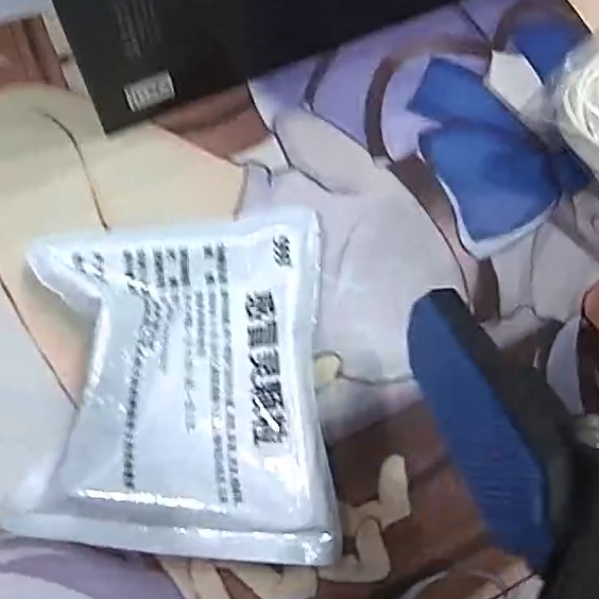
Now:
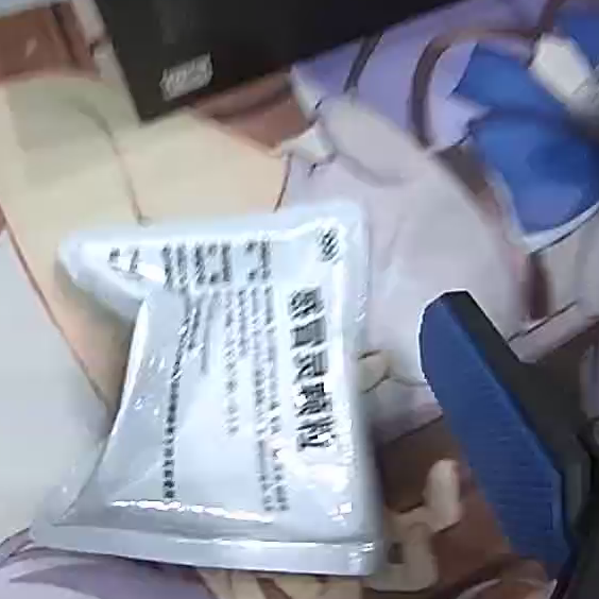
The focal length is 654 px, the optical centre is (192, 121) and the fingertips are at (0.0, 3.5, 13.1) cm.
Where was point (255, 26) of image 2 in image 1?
[215, 42]
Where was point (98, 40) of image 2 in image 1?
[65, 56]
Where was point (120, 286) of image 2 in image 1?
[84, 288]
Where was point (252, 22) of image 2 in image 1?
[212, 39]
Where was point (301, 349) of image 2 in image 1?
[256, 349]
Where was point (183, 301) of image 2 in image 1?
[143, 302]
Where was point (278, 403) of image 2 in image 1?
[234, 400]
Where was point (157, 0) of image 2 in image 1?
[120, 18]
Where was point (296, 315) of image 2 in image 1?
[252, 317]
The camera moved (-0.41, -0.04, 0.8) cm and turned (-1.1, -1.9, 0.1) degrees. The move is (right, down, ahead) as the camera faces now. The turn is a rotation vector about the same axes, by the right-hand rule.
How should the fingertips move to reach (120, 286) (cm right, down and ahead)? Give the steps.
In image 1: (84, 288)
Lens distortion: too large to triangulate
Depth by eye ~ 13.8 cm
Right of the camera = (x - centre x) * depth / focal length = (120 - 192) * 13.8 / 654 = -1.5 cm
Down from the camera = (y - centre y) * depth / focal length = (286 - 121) * 13.8 / 654 = 3.5 cm
From the fingertips = (right, down, depth) - fingertips = (-1.5, 3.5, 13.8) - (0.0, 3.5, 13.1) = (-1.5, 0.0, 0.7) cm
Between the fingers? maybe
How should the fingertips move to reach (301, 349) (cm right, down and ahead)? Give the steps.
In image 1: (256, 349)
Lens distortion: too large to triangulate
Depth by eye ~ 12.6 cm
Right of the camera ~ 2.2 cm
Down from the camera ~ 4.6 cm
From the fingertips = (right, down, depth) - fingertips = (2.2, 4.6, 12.6) - (0.0, 3.5, 13.1) = (2.2, 1.1, -0.5) cm
Between the fingers? maybe
